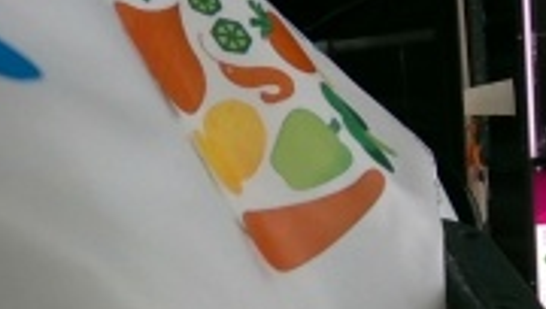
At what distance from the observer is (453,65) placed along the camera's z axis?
10.277ft

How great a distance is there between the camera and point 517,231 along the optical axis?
13.380 ft

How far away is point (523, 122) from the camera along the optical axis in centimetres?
395.9

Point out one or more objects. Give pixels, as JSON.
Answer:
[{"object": "pouch", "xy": [40, 243]}]

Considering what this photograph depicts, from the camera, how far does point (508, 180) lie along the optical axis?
13.323 ft
